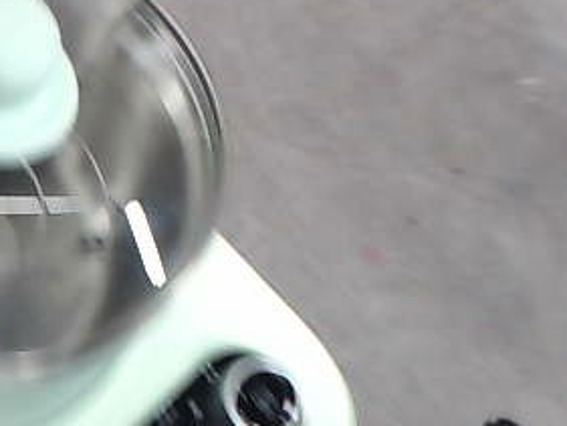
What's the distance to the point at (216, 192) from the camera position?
29.0 centimeters.
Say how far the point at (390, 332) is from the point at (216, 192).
20.8 centimeters.
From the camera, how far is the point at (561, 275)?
53.9 centimeters.
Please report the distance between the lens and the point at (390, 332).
47.2 centimeters.
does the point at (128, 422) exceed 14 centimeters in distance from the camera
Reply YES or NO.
YES.
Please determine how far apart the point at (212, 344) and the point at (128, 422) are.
4.9 centimeters.
